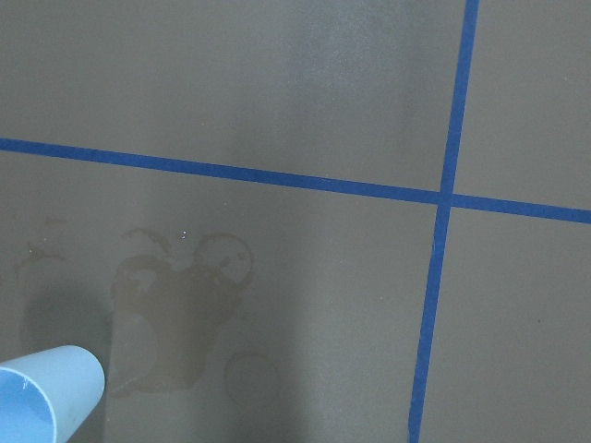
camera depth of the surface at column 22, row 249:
34.7 cm
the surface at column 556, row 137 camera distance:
32.4 cm
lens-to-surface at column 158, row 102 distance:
33.9 cm
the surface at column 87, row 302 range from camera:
34.5 cm
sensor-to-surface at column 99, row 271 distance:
34.3 cm
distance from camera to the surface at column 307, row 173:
33.4 cm
